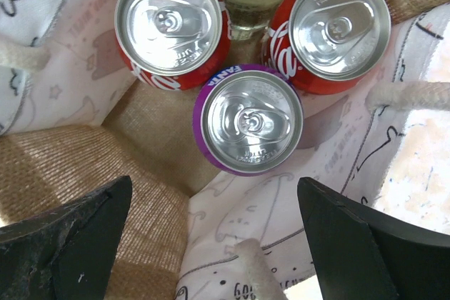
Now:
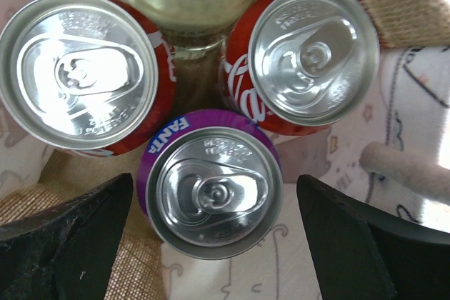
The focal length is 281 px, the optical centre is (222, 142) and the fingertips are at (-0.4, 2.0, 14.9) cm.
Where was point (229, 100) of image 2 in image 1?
[268, 62]
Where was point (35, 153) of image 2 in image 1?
[107, 94]
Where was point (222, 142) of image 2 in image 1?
[262, 84]
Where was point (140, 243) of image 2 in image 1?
[171, 188]
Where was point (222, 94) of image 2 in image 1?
[263, 61]
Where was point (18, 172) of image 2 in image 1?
[94, 102]
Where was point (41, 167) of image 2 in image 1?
[107, 110]
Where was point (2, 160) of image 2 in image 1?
[86, 87]
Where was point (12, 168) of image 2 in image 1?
[91, 97]
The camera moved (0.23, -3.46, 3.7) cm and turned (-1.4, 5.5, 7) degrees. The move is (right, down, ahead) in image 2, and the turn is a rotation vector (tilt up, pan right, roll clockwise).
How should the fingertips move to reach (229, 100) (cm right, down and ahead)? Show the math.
Same point in image 1: (268, 62)
Lens distortion: small
Without the rotation = (268, 62) rotated by (1.4, -5.5, -7) degrees = (231, 52)
Shift in y = 52 - 100 = -48 px
Pixels from centre = 52 - 142 = -90 px
Depth = (focal length * move down - pixels from centre * move ahead) / shift = (281 * (-3.46) - (-90) * 3.7) / (-48) = (-972.26 - (-333)) / (-48) = -639.26 / (-48) = 13.3 cm
Right of the camera = (x - centre x) * depth / focal length = (229 - 222) * 13.3 / 281 = 0.3 cm
Down from the camera = (y - centre y) * depth / focal length = (100 - 142) * 13.3 / 281 = -2.0 cm
Offset = (right, down, depth) - fingertips = (0.3, -2.0, 13.3) - (-0.4, 2.0, 14.9) = (0.7, -4.0, -1.6) cm
If I closed now, would that point be between the fingertips? no
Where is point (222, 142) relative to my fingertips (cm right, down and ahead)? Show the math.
Same point in image 1: (262, 84)
Lens distortion: small
Without the rotation = (262, 84) rotated by (1.4, -5.5, -7) degrees = (227, 74)
Shift in y = 74 - 142 = -68 px
Pixels from centre = 74 - 142 = -68 px
Depth = (focal length * move down - pixels from centre * move ahead) / shift = (281 * (-3.46) - (-68) * 3.7) / (-68) = (-972.26 - (-251.6)) / (-68) = -720.66 / (-68) = 10.6 cm
Right of the camera = (x - centre x) * depth / focal length = (222 - 222) * 10.6 / 281 = 0.0 cm
Down from the camera = (y - centre y) * depth / focal length = (142 - 142) * 10.6 / 281 = 0.0 cm
Offset = (right, down, depth) - fingertips = (0.0, 0.0, 10.6) - (-0.4, 2.0, 14.9) = (0.4, -2.0, -4.3) cm
If I closed now, would that point be between the fingertips? no
